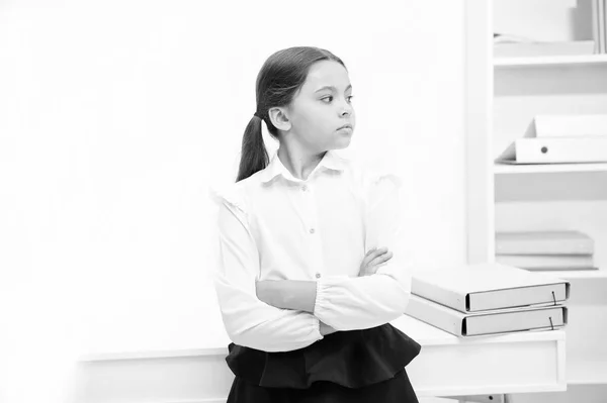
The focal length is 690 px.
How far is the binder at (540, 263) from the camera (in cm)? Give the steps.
Opposite edges: (498, 262), (593, 262)
True span: about 29.5 cm
Span in pixels = 593 - 498 = 95 px
Distance = focal length * true span / span in pixels = 690 * 29.5 / 95 = 214.3 cm
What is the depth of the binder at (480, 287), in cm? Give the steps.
Opposite edges: (414, 294), (566, 280)
True span: about 35.3 cm
Span in pixels = sqrt((566 - 414)^2 + (294 - 280)^2) = 153 px
Distance = focal length * true span / span in pixels = 690 * 35.3 / 153 = 159.2 cm
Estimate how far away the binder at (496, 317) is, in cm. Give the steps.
Opposite edges: (406, 313), (566, 324)
True span: about 36.4 cm
Span in pixels = sqrt((566 - 406)^2 + (324 - 313)^2) = 160 px
Distance = focal length * true span / span in pixels = 690 * 36.4 / 160 = 157.0 cm
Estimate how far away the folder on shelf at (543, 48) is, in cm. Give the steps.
Opposite edges: (493, 50), (593, 48)
True span: about 30.9 cm
Span in pixels = sqrt((593 - 493)^2 + (50 - 48)^2) = 100 px
Distance = focal length * true span / span in pixels = 690 * 30.9 / 100 = 213.2 cm
